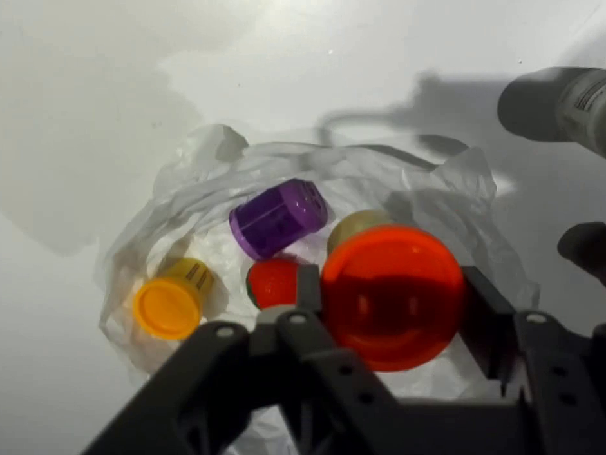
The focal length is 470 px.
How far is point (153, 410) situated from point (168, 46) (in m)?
0.295

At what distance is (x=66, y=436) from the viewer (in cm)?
50.3

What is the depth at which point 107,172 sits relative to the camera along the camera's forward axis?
1.226ft

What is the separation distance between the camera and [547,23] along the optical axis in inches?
11.44

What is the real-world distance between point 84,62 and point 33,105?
5.7 centimetres

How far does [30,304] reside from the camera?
0.437 meters

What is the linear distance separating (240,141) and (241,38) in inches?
2.76

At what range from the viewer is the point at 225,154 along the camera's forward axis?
34.8cm

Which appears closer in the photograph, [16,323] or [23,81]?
[23,81]

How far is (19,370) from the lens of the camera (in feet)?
1.550

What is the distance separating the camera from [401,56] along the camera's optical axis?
0.310m

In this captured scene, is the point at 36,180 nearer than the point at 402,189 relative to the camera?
No

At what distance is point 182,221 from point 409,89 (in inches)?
7.04

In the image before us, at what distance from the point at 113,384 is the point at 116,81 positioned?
29.1 centimetres

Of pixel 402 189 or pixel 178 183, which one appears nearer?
pixel 402 189

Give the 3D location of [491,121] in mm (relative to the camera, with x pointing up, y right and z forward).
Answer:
(71, 127, 319)

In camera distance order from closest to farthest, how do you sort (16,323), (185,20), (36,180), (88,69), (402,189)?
(402,189) → (185,20) → (88,69) → (36,180) → (16,323)

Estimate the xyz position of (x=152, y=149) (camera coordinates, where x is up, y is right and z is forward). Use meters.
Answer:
(0.060, -0.115, 0.361)

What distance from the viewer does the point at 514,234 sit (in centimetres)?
34.9

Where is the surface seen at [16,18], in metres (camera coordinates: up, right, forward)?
(0.149, -0.204, 0.337)

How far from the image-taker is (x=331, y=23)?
0.308 meters

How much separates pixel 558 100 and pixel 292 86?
6.87 inches

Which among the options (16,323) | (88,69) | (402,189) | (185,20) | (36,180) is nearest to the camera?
(402,189)
